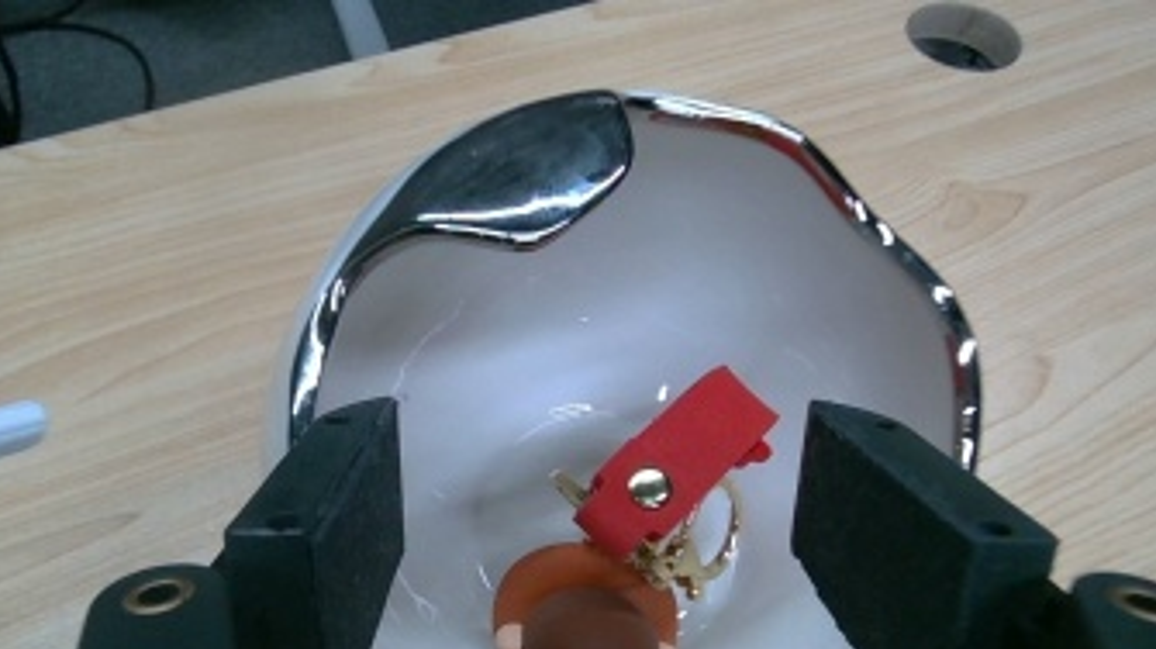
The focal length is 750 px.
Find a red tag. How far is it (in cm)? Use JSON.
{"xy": [698, 440], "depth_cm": 14.1}
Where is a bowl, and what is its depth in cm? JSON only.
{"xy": [626, 243], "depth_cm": 17.1}
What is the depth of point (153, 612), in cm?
6.4
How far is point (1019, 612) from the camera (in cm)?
7.0
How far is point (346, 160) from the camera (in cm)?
28.8
